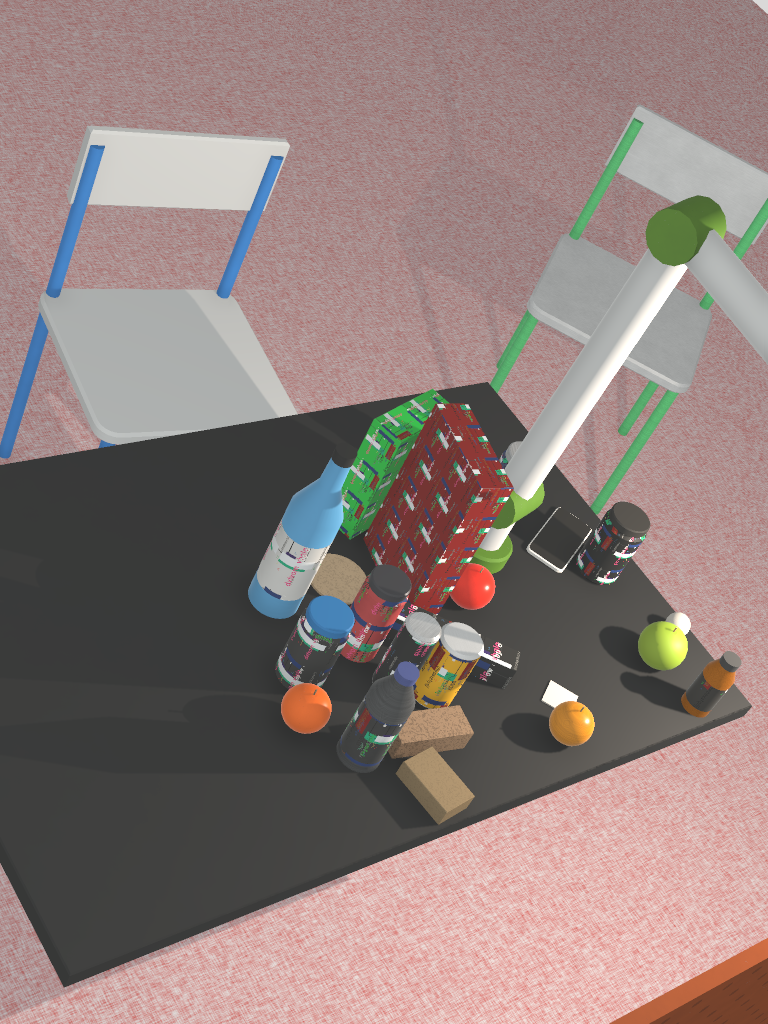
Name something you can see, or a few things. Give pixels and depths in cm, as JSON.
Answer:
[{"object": "tile", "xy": [557, 695], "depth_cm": 236.9}, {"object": "bottle", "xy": [302, 540], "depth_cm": 216.3}]

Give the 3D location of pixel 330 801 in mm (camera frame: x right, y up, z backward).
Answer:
(-69, -375, -2081)

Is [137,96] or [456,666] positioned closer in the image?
[456,666]

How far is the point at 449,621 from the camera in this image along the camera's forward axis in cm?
233.1

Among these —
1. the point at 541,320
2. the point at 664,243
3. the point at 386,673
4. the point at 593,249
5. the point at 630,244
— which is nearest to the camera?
the point at 664,243

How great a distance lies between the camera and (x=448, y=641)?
218.8 cm

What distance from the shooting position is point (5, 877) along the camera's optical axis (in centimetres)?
279.9

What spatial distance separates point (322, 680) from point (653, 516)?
86.71 inches

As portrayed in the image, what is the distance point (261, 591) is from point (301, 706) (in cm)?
21.4

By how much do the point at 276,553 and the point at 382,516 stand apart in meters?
0.251

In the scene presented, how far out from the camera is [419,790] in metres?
2.128

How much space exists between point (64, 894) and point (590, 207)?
267.6cm

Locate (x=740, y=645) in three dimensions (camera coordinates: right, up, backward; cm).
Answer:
(88.4, -33.1, -398.6)

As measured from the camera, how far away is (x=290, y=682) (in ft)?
7.119

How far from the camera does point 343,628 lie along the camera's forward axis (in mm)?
2110

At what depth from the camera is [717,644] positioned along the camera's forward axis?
395.6cm

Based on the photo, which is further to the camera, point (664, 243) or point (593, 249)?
point (593, 249)

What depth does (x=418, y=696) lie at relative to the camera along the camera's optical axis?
2248 millimetres
